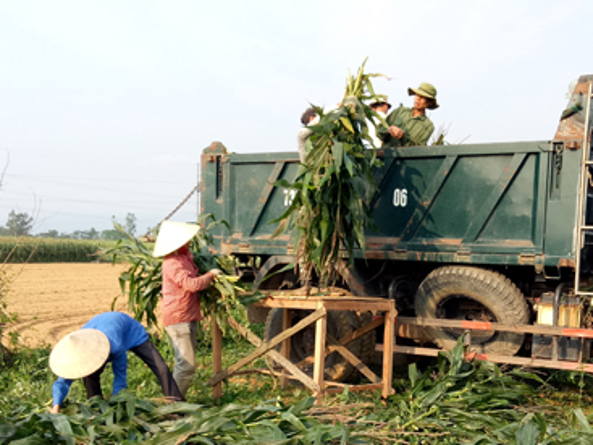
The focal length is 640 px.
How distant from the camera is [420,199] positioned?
6.13 meters

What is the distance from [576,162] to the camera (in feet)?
17.7

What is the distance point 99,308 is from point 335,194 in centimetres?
1031

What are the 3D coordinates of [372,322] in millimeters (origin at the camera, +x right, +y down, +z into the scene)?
(728, 959, 6020)

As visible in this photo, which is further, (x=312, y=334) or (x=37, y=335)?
(x=37, y=335)

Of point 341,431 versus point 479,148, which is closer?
point 341,431

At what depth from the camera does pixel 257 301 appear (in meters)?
5.71

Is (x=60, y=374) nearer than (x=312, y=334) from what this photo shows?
Yes

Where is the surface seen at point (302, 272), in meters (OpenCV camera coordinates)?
(0.06, 0.48, 6.05)

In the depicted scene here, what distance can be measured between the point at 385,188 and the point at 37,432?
4062 mm

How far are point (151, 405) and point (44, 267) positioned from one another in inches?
1155

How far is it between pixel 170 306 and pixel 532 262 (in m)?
3.18

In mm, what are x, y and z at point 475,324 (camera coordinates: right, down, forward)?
(1604, 911, 5607)

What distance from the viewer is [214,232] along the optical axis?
23.9ft

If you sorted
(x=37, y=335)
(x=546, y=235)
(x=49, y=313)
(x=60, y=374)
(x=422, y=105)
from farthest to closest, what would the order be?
(x=49, y=313) > (x=37, y=335) > (x=422, y=105) > (x=546, y=235) > (x=60, y=374)

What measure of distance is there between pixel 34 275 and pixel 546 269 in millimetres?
22378

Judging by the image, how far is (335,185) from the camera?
5708mm

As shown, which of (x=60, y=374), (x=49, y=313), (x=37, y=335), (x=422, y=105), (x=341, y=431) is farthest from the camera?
(x=49, y=313)

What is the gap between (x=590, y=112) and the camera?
17.6ft

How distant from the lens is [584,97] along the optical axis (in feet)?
17.8

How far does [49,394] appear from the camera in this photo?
19.4 feet

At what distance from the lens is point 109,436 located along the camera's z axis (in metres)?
3.35

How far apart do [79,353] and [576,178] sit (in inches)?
165
